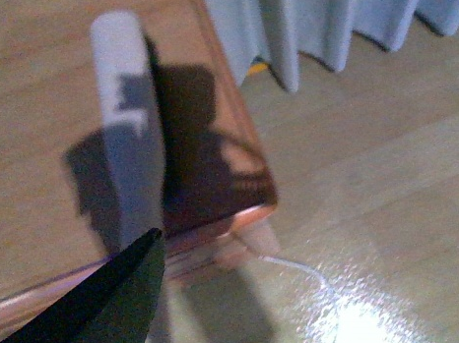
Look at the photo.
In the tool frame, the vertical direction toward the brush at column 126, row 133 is down.
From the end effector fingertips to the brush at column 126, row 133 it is 20.6 cm.
